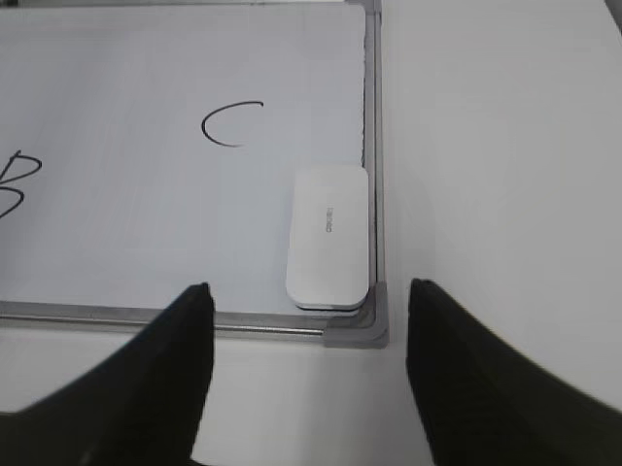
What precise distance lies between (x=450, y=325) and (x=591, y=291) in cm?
33.3

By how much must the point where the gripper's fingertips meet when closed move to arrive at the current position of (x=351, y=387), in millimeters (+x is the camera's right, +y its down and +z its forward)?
(28, 96, 216)

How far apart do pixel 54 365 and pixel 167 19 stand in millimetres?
435

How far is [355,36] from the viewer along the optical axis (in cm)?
56.5

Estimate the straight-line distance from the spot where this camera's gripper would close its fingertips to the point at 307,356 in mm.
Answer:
243

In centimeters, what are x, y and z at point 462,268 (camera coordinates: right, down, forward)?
(12.0, 4.3, 38.6)

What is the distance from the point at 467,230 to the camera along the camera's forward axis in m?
0.406

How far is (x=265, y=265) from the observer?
391mm

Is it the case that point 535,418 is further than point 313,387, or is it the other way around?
point 313,387

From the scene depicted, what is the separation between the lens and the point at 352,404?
13.04 inches

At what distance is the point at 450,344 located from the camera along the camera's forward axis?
92mm

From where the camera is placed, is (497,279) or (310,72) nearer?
(497,279)

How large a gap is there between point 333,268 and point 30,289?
0.812 feet

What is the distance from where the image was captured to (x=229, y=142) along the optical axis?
475 mm

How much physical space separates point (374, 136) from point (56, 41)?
417 mm

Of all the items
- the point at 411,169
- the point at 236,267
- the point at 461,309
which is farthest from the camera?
the point at 411,169

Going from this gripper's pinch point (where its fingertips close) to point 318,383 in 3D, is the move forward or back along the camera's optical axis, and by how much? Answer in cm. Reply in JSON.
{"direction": "forward", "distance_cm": 21.9}

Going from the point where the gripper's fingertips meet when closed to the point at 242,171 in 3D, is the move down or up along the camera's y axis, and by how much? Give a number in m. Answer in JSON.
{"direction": "up", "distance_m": 0.067}

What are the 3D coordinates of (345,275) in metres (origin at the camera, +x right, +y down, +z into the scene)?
(0.024, 0.045, 0.357)

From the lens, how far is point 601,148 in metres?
0.450

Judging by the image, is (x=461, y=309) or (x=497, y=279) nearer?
(x=461, y=309)

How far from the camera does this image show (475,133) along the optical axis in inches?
18.49

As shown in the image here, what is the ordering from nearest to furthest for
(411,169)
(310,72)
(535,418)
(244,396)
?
(535,418)
(244,396)
(411,169)
(310,72)

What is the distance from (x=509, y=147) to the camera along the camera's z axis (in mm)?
457

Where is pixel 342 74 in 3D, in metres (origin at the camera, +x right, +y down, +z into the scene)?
(0.032, -0.155, 0.526)

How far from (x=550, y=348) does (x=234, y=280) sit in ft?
0.792

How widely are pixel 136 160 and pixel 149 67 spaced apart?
5.66 inches
